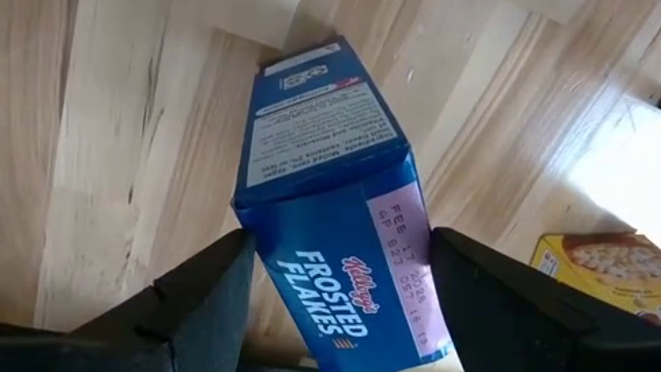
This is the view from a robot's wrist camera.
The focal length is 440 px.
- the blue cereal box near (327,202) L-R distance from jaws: 0.6 cm to the left
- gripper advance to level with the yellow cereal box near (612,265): 12.1 cm
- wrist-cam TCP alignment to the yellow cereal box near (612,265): 16.6 cm to the right, 8.4 cm down
